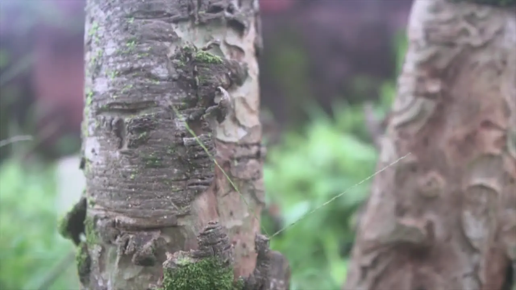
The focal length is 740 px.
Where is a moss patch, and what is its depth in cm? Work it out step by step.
Location: (200, 275)
Endpoints: (164, 274), (242, 282)
Apparent size = √((242 - 164)² + (282 - 274)²) = 78 px
Physical size ≈ 5.5 cm
Depth = focal length × physical size / apparent size = 740 × 5.5 / 78 = 52.2 cm
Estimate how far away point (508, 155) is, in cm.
70.8
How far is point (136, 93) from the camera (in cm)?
53.7
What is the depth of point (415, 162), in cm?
72.1
